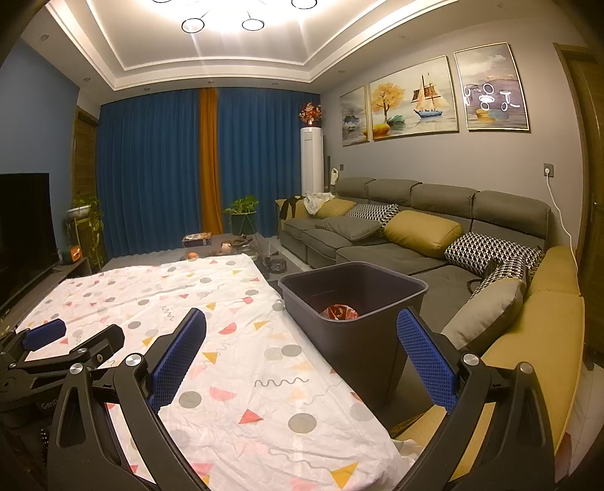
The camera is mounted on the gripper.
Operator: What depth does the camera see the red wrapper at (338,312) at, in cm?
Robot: Around 50.7 cm.
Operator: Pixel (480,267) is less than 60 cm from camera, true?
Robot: nope
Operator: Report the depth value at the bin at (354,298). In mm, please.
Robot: 568 mm, roughly.
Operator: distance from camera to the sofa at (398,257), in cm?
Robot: Somewhere near 152.7 cm.
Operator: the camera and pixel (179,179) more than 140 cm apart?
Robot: yep
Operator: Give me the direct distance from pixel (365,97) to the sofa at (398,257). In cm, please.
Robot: I'd say 220.8 cm.
